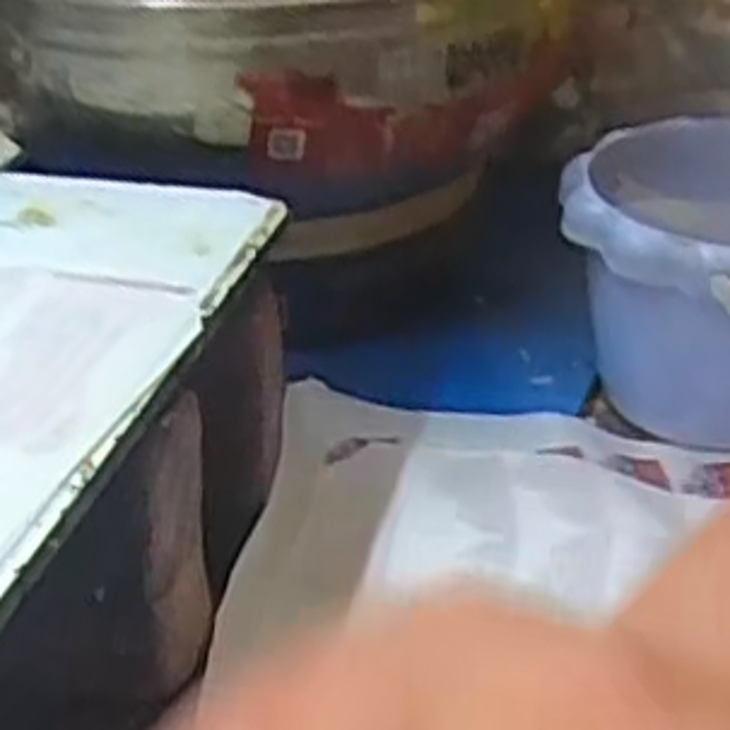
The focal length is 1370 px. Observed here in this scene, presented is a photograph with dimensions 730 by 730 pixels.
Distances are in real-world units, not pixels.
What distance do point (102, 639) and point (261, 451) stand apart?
3.88 inches

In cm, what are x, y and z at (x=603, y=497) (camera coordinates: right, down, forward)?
(10.2, 5.7, 58.7)

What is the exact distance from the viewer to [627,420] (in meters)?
0.66

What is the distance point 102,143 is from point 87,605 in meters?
0.24

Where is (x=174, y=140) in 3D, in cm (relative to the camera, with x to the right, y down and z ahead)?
(-8.2, -9.5, 59.6)

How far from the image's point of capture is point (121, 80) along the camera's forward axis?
578mm

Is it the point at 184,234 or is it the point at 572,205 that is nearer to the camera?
the point at 184,234

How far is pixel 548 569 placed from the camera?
1.804 feet

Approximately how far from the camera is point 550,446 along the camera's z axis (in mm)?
617

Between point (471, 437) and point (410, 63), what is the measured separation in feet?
0.56

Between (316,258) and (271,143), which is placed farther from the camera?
(316,258)

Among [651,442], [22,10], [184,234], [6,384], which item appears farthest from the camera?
[651,442]

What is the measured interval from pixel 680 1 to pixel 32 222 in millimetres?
456

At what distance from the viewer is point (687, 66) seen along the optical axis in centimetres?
85.5

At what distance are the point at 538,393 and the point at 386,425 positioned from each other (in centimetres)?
9.1

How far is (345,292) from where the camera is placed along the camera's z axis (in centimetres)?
69.8

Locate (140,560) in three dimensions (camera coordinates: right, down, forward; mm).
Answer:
(-75, 65, 451)

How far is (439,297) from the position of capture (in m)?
0.73

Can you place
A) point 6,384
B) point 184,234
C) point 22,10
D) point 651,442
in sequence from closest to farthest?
point 6,384, point 184,234, point 22,10, point 651,442

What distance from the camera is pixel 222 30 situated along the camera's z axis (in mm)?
553

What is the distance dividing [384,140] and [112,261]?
151 mm

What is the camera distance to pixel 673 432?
63.6 cm

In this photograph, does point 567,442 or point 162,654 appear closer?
point 162,654
